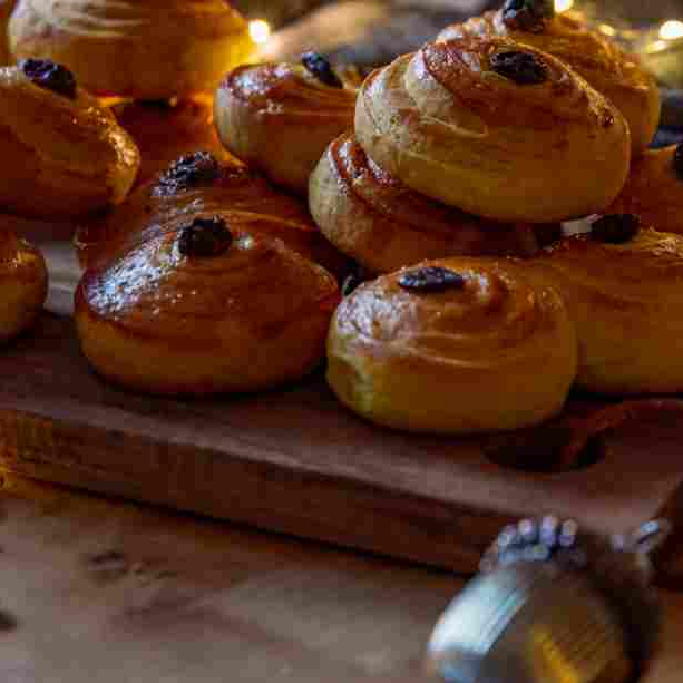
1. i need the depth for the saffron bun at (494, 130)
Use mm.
The camera is 607mm from the saffron bun at (494, 130).
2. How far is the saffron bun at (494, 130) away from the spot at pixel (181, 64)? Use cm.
Close to 12.2cm.
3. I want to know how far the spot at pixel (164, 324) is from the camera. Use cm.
59.5cm.
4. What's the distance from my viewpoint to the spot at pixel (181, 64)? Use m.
That's 0.700m.
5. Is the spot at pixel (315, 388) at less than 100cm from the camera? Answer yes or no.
yes
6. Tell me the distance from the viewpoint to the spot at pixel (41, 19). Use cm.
It's 70.5cm away.
